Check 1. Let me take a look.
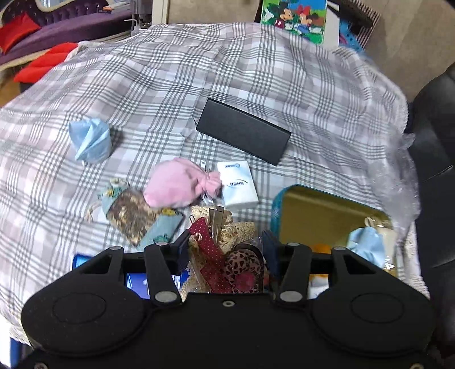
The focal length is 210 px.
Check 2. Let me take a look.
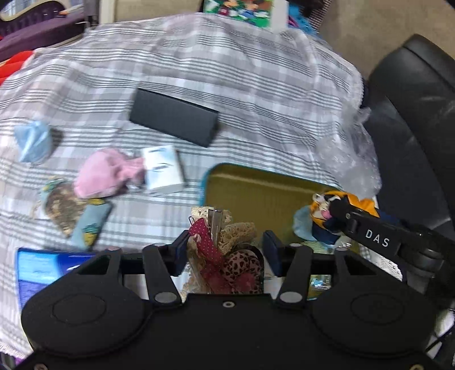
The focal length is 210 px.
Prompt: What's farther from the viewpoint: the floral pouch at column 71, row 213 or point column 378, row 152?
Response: point column 378, row 152

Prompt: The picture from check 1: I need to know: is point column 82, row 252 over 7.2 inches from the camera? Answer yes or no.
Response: yes

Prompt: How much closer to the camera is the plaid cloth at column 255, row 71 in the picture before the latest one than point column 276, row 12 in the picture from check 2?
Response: 4.9 inches

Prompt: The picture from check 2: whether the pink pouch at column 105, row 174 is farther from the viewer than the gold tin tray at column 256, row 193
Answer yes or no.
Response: no

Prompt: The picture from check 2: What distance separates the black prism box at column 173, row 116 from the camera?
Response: 13.8 inches

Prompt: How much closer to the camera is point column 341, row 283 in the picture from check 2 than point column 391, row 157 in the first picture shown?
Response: 17.3 inches

